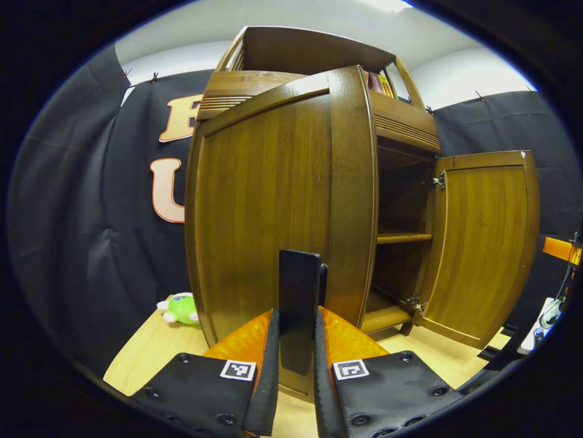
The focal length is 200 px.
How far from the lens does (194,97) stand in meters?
0.587

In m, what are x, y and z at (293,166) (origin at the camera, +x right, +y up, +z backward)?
(0.002, 0.047, -0.147)

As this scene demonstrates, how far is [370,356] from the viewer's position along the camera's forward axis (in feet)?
0.233

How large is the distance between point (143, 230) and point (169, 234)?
122 mm

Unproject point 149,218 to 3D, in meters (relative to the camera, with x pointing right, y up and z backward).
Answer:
(-0.546, 0.006, -0.604)

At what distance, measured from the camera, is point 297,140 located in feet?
0.478

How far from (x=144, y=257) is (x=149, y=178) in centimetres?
35.6

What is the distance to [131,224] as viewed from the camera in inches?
22.98

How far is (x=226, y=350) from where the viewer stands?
0.257 ft

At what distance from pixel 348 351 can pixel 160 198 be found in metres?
0.766

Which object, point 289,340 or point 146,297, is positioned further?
point 146,297

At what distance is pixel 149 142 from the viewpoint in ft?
1.860

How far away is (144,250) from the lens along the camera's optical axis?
0.611 meters

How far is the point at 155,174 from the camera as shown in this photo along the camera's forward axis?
0.591 metres

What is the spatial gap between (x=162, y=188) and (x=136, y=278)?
0.466m

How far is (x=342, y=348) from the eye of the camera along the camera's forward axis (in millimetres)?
80

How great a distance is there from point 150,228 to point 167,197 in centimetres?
15.5

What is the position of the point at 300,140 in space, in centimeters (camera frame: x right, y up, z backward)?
(0.7, 7.2, -14.5)

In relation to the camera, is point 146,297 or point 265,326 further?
point 146,297

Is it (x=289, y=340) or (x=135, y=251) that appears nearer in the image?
(x=289, y=340)

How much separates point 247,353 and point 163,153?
2.575 ft
